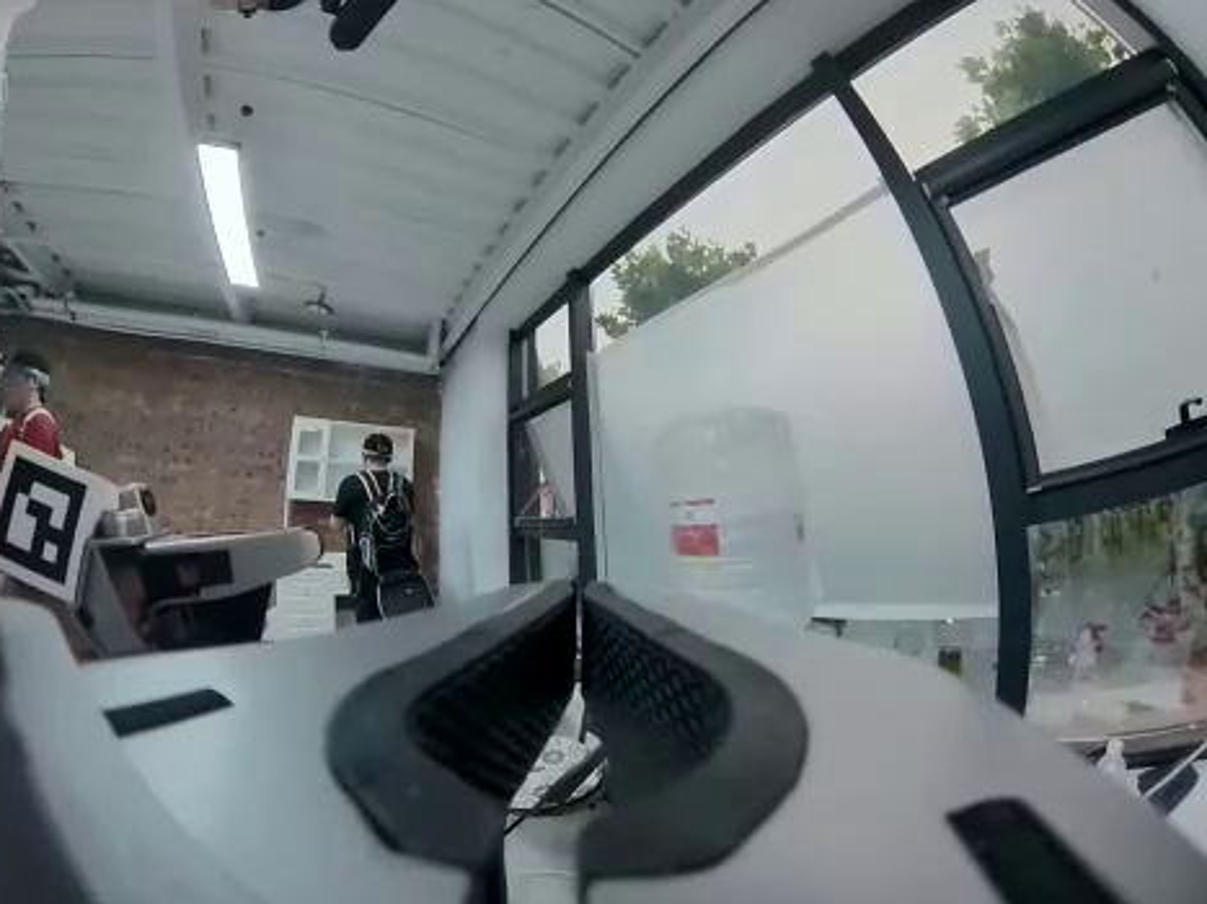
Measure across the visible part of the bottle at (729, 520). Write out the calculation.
Real span ~ 22.7 cm
Edges: (671, 528), (802, 511)
Apparent span = sqrt((802 - 671)**2 + (528 - 511)**2) = 132 px
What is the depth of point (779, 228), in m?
1.229
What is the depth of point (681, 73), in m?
1.179
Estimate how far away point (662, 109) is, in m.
1.320
